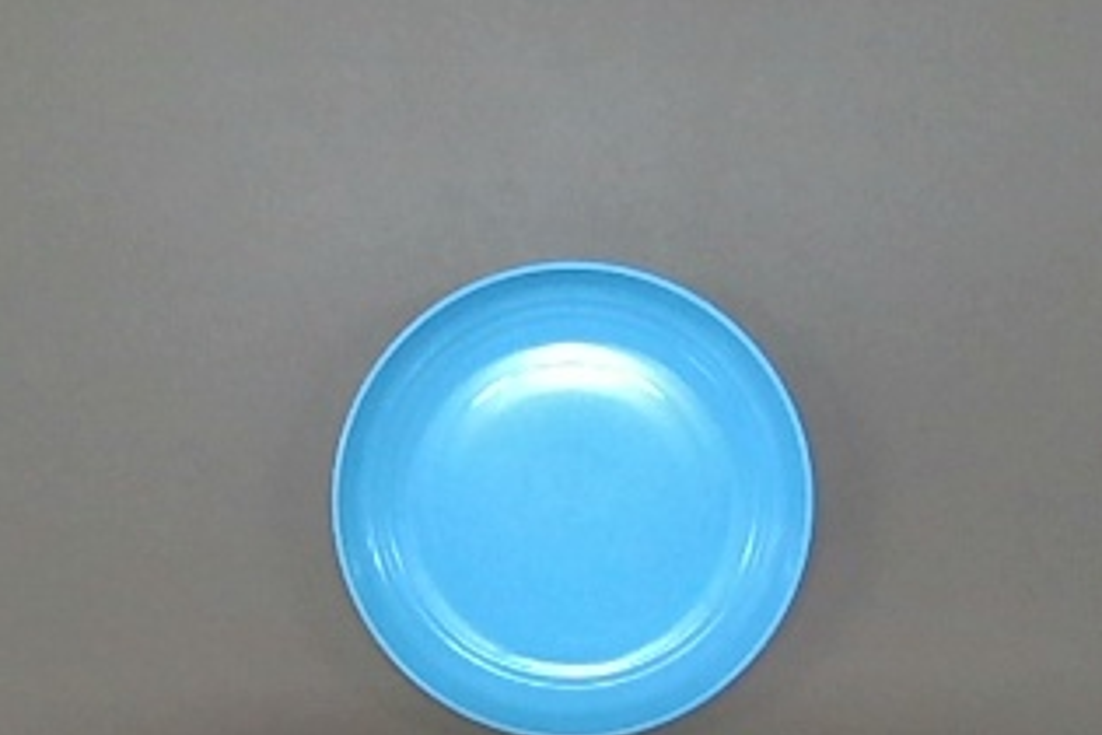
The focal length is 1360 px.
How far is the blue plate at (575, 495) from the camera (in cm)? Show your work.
Physical size ≈ 19.8 cm
Opposite edges: (330, 502), (813, 502)
Size in the image = 813 − 330 = 483 px
Distance from the camera = focal length × physical size / size in the image = 1360 × 19.8 / 483 = 55.8 cm
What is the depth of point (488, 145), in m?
0.569
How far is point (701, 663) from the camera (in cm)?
56.7
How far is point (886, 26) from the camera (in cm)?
55.7
